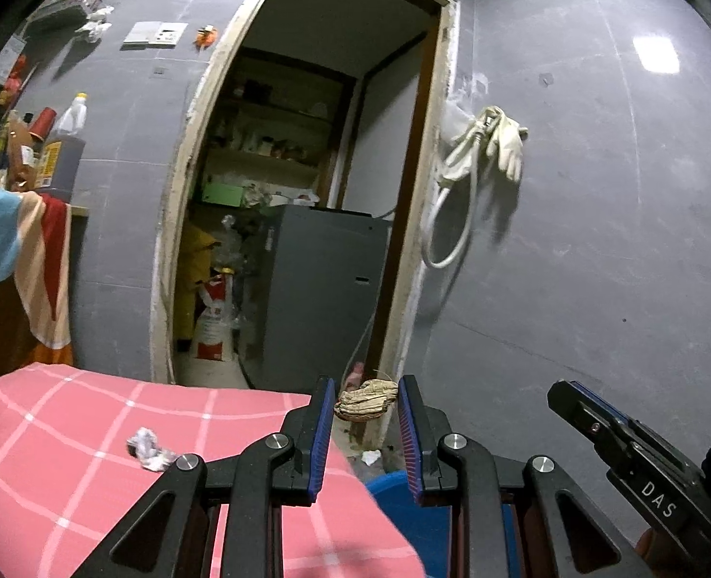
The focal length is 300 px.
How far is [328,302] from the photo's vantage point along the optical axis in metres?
1.226

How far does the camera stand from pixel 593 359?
1.607 feet

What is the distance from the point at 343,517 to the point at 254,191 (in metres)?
1.906

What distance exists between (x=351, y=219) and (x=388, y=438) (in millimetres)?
885

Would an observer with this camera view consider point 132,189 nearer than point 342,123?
Yes

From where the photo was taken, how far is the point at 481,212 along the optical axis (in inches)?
33.40

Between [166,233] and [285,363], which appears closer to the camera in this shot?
[166,233]

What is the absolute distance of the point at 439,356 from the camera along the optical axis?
94.2 cm

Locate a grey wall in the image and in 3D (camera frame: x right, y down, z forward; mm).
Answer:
(603,272), at (551, -49, 492)

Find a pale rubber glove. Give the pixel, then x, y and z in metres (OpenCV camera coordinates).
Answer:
[509,145], at (0.409, -0.393, 0.659)

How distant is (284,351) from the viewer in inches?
45.73

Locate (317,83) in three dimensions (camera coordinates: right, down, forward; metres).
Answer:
(-0.293, -1.560, 1.855)

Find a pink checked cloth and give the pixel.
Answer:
(118,441)

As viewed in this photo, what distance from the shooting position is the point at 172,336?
2.220ft

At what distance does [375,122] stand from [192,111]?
1.324m

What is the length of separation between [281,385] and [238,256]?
804mm

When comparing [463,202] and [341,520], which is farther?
[463,202]

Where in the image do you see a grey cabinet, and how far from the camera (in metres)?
(322, 291), 1.204 metres

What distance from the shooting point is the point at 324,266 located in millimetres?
1189

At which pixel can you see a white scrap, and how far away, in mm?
(371, 457), 953 mm

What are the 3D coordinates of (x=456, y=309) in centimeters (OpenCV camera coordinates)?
(32.0, 6.4, 90.4)

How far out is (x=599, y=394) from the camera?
457 mm

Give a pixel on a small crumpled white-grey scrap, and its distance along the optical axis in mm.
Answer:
[148, 449], 199 mm
